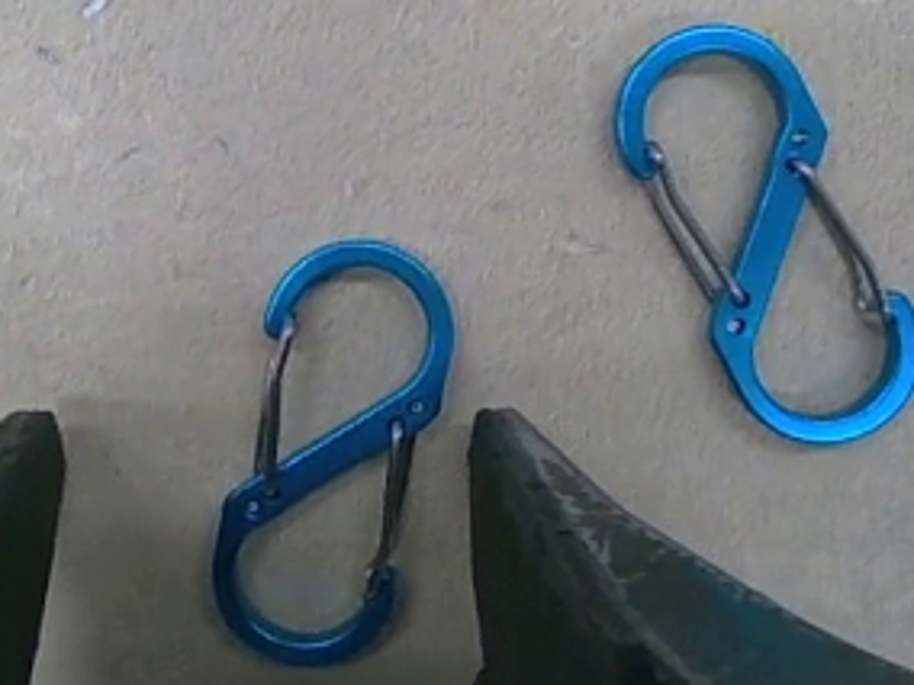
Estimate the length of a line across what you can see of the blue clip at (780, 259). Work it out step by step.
Actual span ≈ 5.2 cm
Edge pixels: (672, 35), (864, 432)
Apparent span = sqrt((864 - 672)^2 + (432 - 35)^2) = 441 px
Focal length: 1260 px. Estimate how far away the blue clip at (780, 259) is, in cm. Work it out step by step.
Distance = focal length * actual span / apparent span = 1260 * 5.2 / 441 = 14.9 cm
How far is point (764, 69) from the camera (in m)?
0.145
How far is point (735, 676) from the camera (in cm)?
7.2
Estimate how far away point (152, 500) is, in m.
0.154
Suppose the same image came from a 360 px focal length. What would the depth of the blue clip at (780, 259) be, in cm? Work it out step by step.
Distance = focal length * actual span / apparent span = 360 * 5.2 / 441 = 4.2 cm
